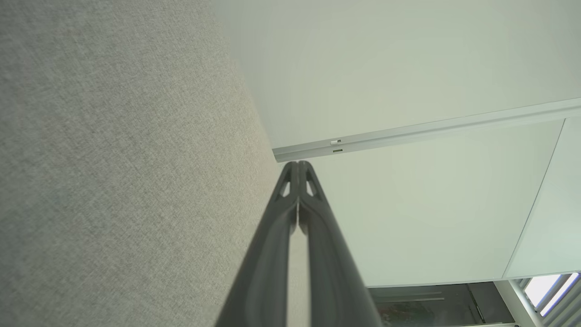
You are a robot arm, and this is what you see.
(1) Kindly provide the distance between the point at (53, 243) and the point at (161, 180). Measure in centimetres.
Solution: 7.5 cm
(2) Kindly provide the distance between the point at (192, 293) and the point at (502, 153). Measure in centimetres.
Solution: 95.0 cm
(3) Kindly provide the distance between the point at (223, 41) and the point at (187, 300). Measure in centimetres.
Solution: 31.4 cm
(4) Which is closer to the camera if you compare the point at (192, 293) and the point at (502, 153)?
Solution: The point at (192, 293)
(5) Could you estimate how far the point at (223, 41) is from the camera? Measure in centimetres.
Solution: 31.1 cm
